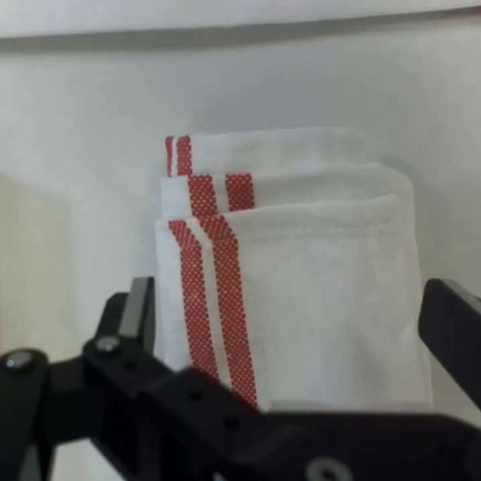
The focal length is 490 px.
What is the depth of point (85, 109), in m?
0.235
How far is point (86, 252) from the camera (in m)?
0.242
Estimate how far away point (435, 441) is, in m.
0.089
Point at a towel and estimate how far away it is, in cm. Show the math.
Location: (320, 267)
Edges: (156, 270), (420, 269)
Size in the image = sqrt((420 - 156)**2 + (270 - 269)**2) = 264 px
Physical size ~ 11.0 cm
Distance from the camera = focal length * physical size / size in the image = 490 * 11.0 / 264 = 20.4 cm
